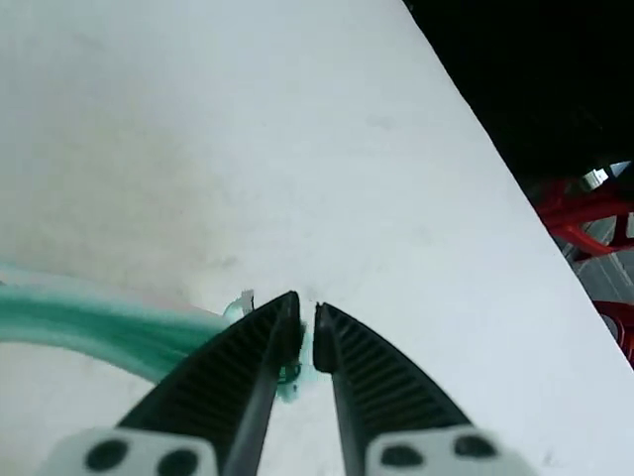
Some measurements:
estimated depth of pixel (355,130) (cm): 40.0
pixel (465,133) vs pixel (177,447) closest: pixel (177,447)
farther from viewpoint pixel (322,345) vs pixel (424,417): pixel (322,345)
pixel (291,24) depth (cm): 38.7
